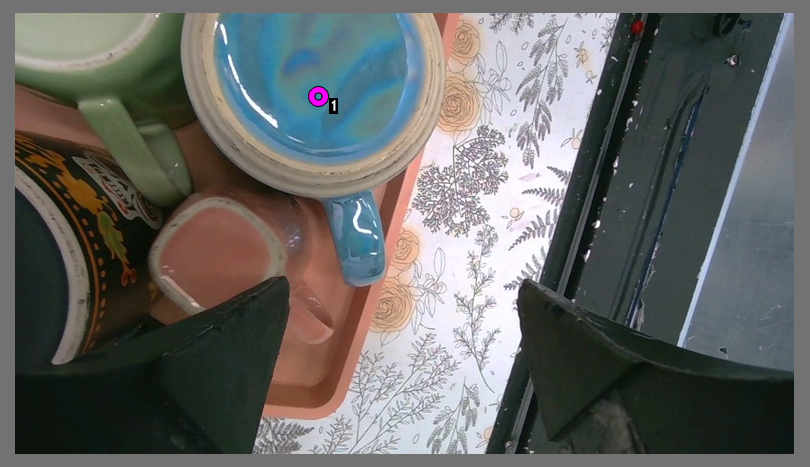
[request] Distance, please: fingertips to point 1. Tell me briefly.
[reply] From the fingertips, the distance to point 1 comes to 2.9in.
